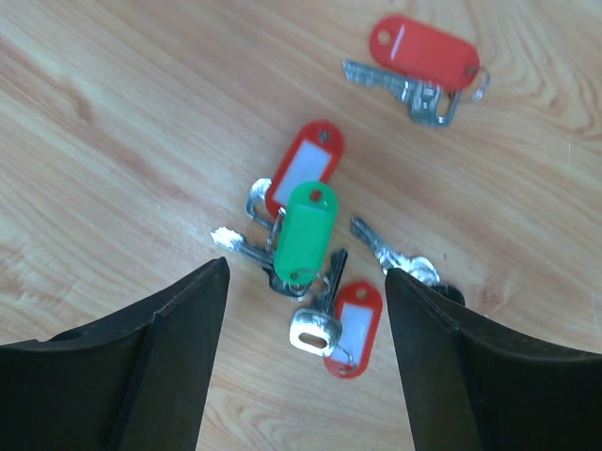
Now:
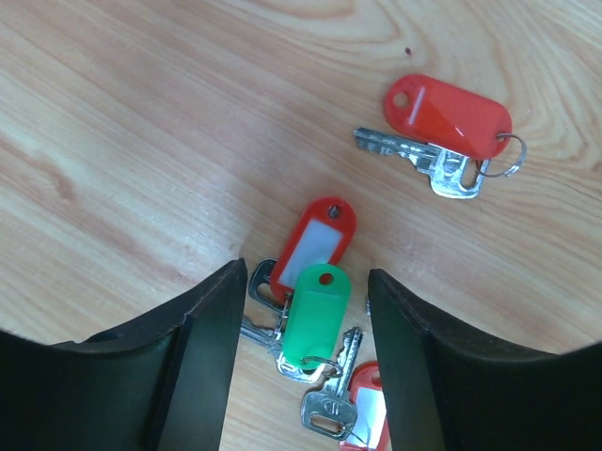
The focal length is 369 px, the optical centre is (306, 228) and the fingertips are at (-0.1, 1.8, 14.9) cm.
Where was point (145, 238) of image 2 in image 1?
[154, 158]
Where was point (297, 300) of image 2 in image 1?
[289, 216]
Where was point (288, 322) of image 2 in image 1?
[280, 238]
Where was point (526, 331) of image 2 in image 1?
[495, 254]
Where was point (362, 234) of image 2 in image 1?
[349, 157]
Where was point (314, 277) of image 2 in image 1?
[304, 194]
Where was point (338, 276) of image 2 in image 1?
[327, 193]
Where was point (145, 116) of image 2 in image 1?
[159, 46]
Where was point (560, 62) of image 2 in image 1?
[520, 9]
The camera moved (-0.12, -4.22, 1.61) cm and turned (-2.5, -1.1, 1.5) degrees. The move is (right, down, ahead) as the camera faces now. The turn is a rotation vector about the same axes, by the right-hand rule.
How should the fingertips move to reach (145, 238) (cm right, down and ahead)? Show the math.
Match in image 1: (154, 158)
Lens distortion: small
Corrected for the turn = (154, 158) rotated by (2.5, 1.1, -1.5) degrees = (159, 146)
Shift in y = 146 - 238 = -92 px
Pixels from centre = 146 - 228 = -82 px
Depth = (focal length * move down - pixels from centre * move ahead) / shift = (369 * (-4.22) - (-82) * 1.61) / (-92) = (-1557.18 - (-132.02)) / (-92) = -1425.16 / (-92) = 15.5 cm
Right of the camera = (x - centre x) * depth / focal length = (145 - 306) * 15.5 / 369 = -6.8 cm
Down from the camera = (y - centre y) * depth / focal length = (238 - 228) * 15.5 / 369 = 0.4 cm
From the fingertips = (right, down, depth) - fingertips = (-6.8, 0.4, 15.5) - (-0.1, 1.8, 14.9) = (-6.7, -1.4, 0.6) cm
Would closing now pinch that exact spot? no
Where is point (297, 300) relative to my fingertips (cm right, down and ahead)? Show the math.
Match in image 1: (289, 216)
Lens distortion: small
Corrected for the turn = (289, 216) rotated by (2.5, 1.1, -1.5) degrees = (296, 200)
Shift in y = 200 - 300 = -100 px
Pixels from centre = 200 - 228 = -28 px
Depth = (focal length * move down - pixels from centre * move ahead) / shift = (369 * (-4.22) - (-28) * 1.61) / (-100) = (-1557.18 - (-45.08)) / (-100) = -1512.1 / (-100) = 15.1 cm
Right of the camera = (x - centre x) * depth / focal length = (297 - 306) * 15.1 / 369 = -0.4 cm
Down from the camera = (y - centre y) * depth / focal length = (300 - 228) * 15.1 / 369 = 2.9 cm
From the fingertips = (right, down, depth) - fingertips = (-0.4, 2.9, 15.1) - (-0.1, 1.8, 14.9) = (-0.3, 1.1, 0.2) cm
Would closing now pinch that exact spot? yes
